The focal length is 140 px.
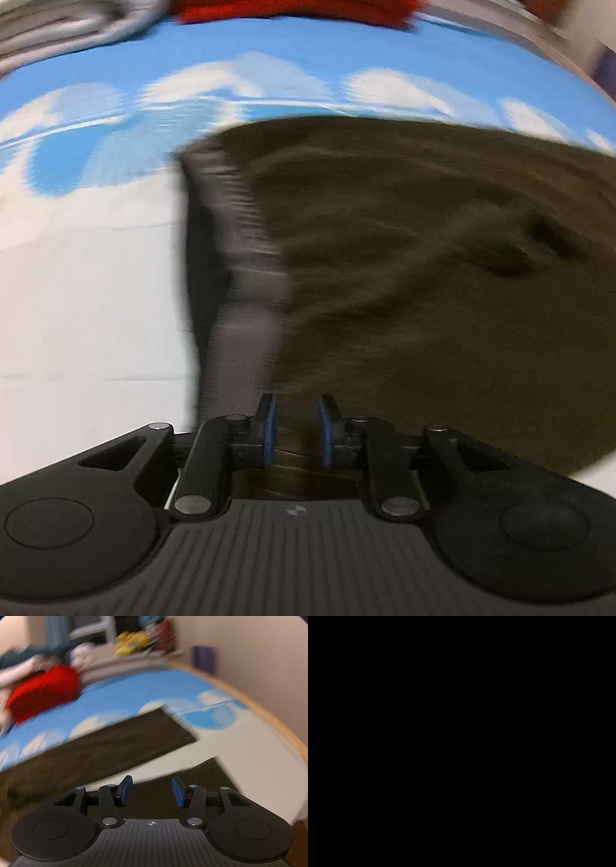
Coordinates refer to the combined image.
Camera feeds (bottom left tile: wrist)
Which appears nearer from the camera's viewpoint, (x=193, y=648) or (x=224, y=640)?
(x=224, y=640)

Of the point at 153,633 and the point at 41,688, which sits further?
the point at 153,633

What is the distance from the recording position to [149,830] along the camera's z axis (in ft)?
0.172

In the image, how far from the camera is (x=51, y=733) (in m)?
0.554

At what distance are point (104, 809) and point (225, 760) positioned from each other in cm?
39.4

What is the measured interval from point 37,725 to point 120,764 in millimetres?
643

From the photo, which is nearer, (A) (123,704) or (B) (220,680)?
(A) (123,704)

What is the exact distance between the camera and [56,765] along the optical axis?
1.273ft

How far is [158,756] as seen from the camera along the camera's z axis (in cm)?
41.2

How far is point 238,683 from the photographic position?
929 mm

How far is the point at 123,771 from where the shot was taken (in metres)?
0.378

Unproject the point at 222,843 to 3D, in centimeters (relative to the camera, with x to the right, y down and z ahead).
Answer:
(2.7, 3.7, 4.1)

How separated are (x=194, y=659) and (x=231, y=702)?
0.754 metres

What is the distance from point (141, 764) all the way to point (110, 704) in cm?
43.3

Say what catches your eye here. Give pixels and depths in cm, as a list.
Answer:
- red garment [44,692]: 66.2 cm

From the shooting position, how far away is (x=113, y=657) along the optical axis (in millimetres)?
1163

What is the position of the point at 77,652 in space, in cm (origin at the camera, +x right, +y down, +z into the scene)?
(-70.5, -88.0, 101.9)

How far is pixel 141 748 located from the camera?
1.393 ft
